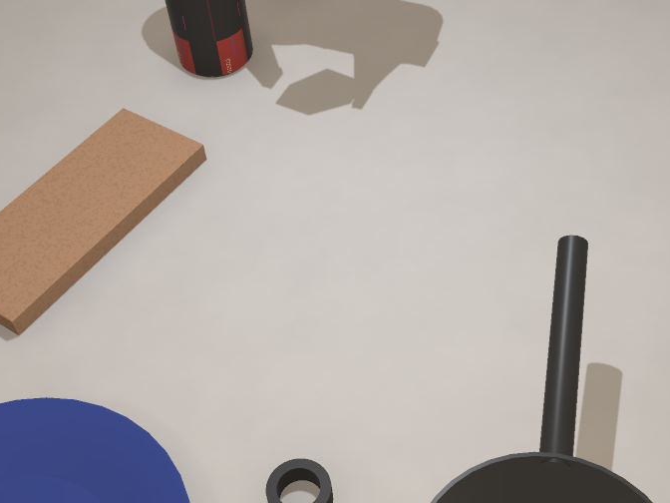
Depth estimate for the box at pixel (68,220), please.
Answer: The depth is 91.9 centimetres.
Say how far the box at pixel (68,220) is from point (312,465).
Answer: It comes to 34.5 centimetres.
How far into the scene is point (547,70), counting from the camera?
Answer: 104.0 centimetres from the camera.
